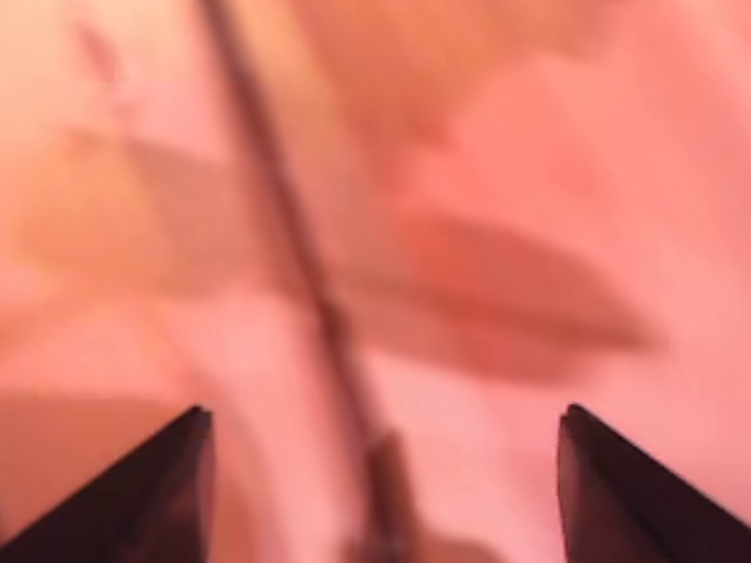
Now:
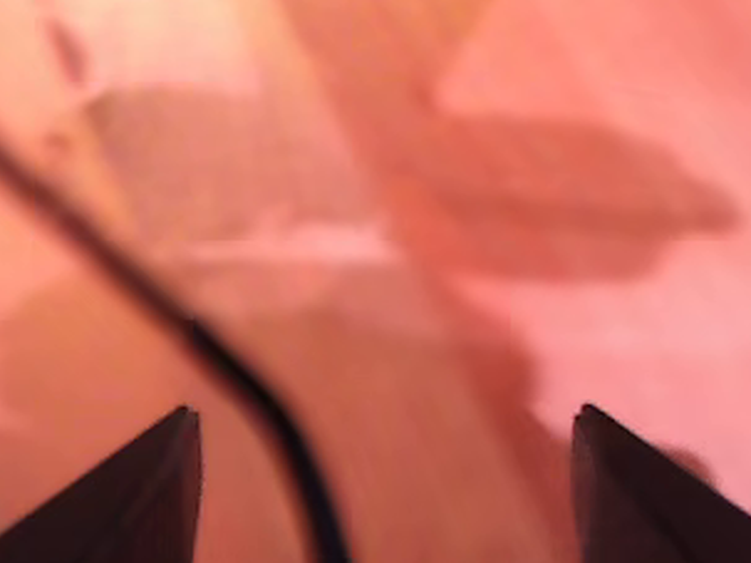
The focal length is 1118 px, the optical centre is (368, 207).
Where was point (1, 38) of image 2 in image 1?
[31, 33]
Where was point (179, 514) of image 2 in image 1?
on the gripper
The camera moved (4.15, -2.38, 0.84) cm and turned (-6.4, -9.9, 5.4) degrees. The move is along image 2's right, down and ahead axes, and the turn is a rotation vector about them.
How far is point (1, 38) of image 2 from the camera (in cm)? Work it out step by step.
Match in image 1: (31, 33)
Lens distortion: small
Corrected for the turn = (31, 33) rotated by (6.4, 9.9, -5.4) degrees = (208, -65)
Disparity in x = 208 − 1 = 207 px
Pixels from centre = 208 − 368 = -160 px
Depth = (focal length × move right − pixels from centre × move ahead) ÷ disparity = (1118 × 4.15 − (-160) × 0.84) ÷ 207 = (4639.7 − (-134.4)) ÷ 207 = 4774.1 ÷ 207 = 23.1 cm
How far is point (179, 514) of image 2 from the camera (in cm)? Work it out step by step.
Match in image 1: it moves with the camera, so can't triangulate
Depth by eye ≈ 11.8 cm
